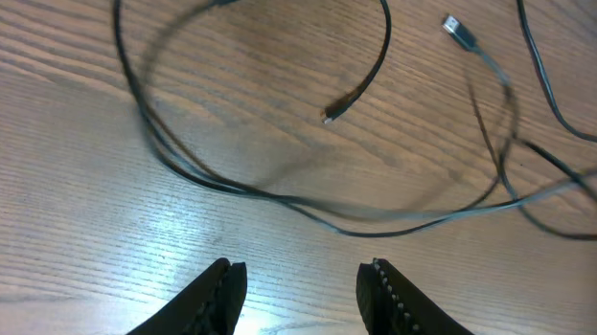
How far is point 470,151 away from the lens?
0.34 m

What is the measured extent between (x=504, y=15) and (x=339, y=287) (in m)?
0.34

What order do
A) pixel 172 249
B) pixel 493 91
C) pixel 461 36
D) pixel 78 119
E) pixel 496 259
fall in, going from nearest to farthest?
pixel 78 119 → pixel 172 249 → pixel 461 36 → pixel 493 91 → pixel 496 259

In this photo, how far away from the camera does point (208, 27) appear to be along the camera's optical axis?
0.26 meters

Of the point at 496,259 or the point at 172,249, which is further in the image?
the point at 496,259

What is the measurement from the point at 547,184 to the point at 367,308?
39.2 cm

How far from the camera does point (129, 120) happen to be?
262 millimetres

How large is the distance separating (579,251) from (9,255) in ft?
2.06

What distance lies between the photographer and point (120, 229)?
276 mm

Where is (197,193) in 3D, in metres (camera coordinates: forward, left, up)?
(0.285, 0.092, -0.024)

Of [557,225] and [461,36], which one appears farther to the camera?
[557,225]

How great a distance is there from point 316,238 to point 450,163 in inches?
6.57

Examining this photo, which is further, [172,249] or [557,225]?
[557,225]

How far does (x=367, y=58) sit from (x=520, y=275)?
0.33m

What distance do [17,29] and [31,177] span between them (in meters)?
0.11

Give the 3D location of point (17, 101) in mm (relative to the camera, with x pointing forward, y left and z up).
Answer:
(243, 219, 51)

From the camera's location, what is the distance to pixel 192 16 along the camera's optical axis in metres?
0.26

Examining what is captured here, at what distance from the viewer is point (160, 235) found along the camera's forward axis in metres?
0.28

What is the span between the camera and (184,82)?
266mm

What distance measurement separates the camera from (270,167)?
0.967 feet

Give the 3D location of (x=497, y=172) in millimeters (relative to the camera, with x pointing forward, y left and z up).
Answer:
(351, -228, -6)

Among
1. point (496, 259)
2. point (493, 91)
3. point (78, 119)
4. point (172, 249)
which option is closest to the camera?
point (78, 119)

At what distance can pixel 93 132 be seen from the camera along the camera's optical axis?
0.26m
